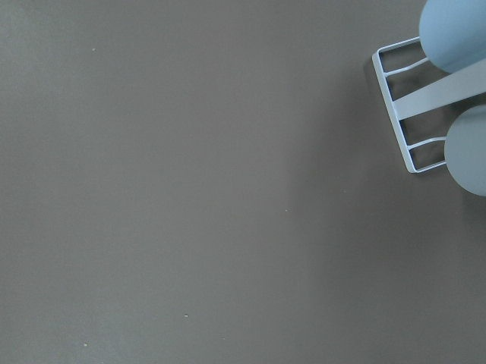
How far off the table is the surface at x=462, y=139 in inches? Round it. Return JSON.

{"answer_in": 4}

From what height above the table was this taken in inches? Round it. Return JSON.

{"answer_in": 14}

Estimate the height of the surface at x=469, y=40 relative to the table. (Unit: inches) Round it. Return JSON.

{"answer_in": 5}

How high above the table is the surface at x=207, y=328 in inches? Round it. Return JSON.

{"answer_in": 0}

